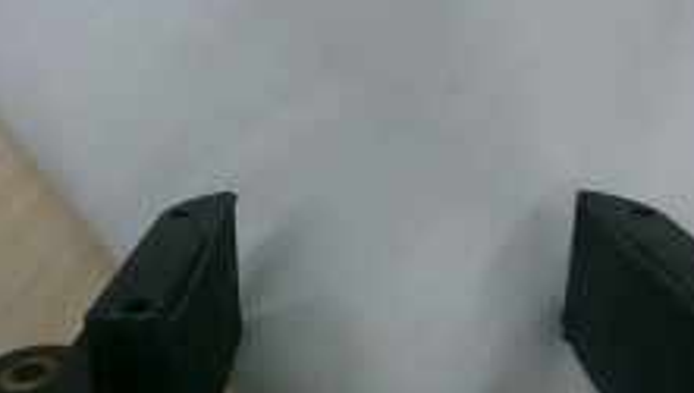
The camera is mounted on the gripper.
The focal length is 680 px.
Operator: Distance of pixel (639, 149) from camera < 6 cm?
Robot: nope
Operator: Estimate how far from the lens pixel (579, 391) is.
Robot: about 9.3 cm
Operator: I want to know how far pixel (639, 149) is from pixel (579, 391).
Robot: about 3.9 cm
Operator: From the camera, how far is pixel (321, 20)?
Robot: about 12.8 cm
Operator: please estimate depth for pixel (648, 149)
Robot: about 10.6 cm
